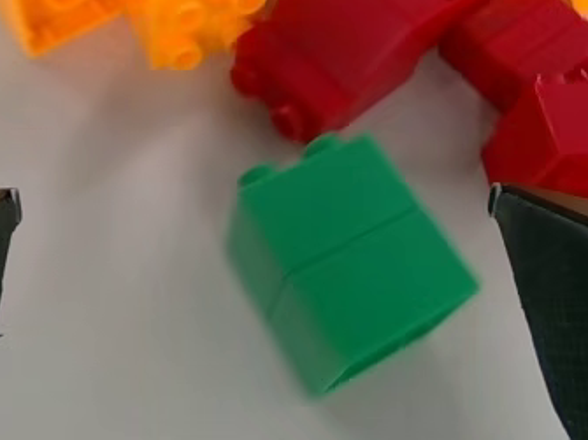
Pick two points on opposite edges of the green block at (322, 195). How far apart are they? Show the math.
Physical size ≈ 3.9 cm
Opposite edges: (232, 260), (383, 152)
Size in the image = sqrt((383 - 232)^2 + (260 - 152)^2) = 186 px
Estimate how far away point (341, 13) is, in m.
0.159
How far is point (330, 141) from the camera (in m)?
0.147
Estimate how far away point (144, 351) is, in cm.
14.2
